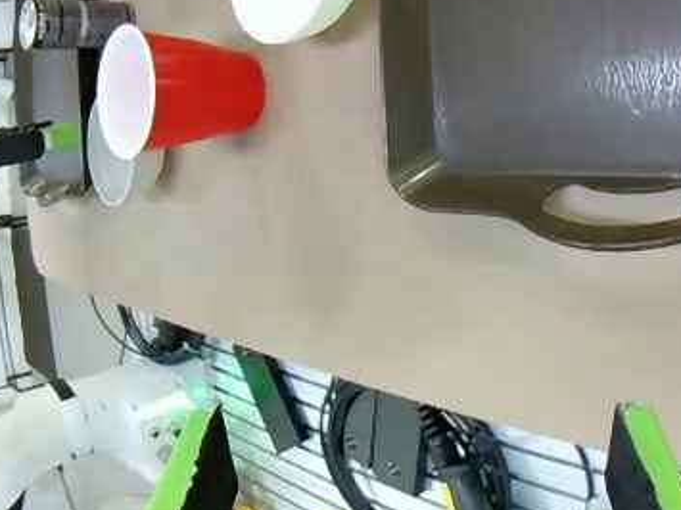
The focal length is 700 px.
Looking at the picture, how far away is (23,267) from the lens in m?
4.10

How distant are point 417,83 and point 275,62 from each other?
0.521ft

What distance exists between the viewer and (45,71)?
861mm

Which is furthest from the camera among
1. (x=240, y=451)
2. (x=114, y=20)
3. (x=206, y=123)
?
(x=240, y=451)

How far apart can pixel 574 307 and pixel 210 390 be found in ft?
2.31

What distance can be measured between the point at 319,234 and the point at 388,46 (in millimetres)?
161

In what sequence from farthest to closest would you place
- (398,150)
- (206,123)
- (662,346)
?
(206,123)
(398,150)
(662,346)

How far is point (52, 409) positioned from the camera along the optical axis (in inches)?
35.43

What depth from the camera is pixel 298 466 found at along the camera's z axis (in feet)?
2.76

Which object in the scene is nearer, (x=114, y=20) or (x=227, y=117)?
(x=227, y=117)

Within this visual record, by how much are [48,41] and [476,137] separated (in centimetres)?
45.8

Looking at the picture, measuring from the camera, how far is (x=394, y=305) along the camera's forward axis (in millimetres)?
463

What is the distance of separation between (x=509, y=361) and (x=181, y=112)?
0.28 m

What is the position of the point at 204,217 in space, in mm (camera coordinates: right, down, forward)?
(-125, -34, 630)

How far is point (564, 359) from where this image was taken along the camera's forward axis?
370 mm

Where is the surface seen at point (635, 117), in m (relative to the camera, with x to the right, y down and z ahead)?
(0.143, -0.067, 0.312)

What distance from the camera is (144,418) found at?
95.1 cm

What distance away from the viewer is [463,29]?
0.38 m

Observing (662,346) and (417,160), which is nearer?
(662,346)

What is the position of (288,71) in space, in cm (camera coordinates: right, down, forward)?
(-4.0, -13.7, 51.0)

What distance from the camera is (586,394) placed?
36.3 cm

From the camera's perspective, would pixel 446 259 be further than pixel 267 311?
No

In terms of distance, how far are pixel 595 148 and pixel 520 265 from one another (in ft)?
0.27
